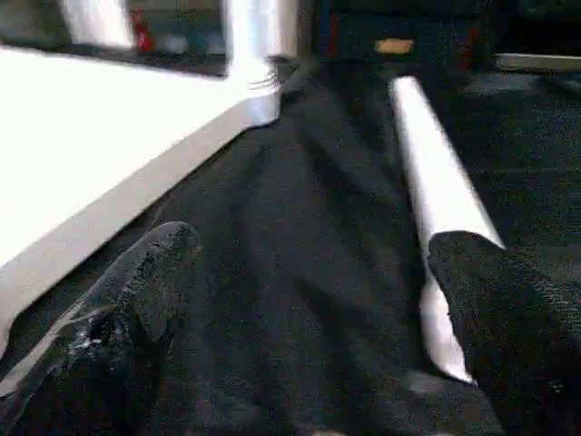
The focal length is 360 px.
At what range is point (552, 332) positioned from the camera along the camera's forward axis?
0.061 meters

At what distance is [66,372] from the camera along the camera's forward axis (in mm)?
52

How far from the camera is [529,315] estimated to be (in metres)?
0.065

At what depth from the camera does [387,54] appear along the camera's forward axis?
0.628m

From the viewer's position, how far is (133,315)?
6.6 centimetres

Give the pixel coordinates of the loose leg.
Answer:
(437, 181)

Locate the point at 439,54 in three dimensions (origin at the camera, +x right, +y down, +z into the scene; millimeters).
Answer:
(255, -287, 612)

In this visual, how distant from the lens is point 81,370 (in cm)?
5.4

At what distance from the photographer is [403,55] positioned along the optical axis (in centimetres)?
62.5

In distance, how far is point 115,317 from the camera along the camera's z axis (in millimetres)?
62

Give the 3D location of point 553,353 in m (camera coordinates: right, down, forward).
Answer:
(0.045, 0.023, 0.061)

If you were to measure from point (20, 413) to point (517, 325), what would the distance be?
0.082m
